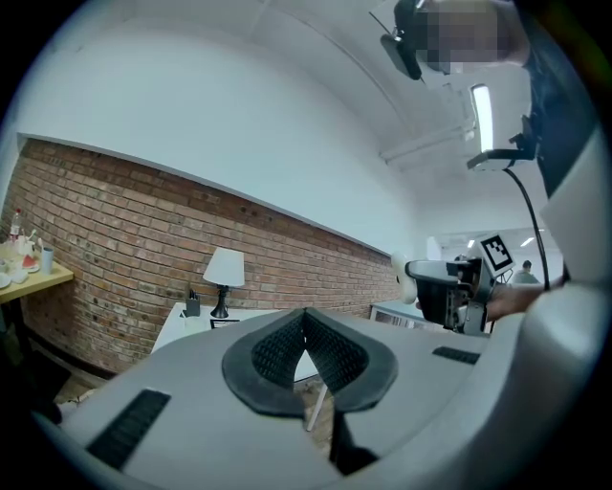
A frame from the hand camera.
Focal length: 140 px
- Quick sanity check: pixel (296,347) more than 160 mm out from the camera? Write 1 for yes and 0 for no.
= 0
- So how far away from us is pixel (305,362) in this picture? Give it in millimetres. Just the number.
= 441
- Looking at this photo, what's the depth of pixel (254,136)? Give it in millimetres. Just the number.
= 741
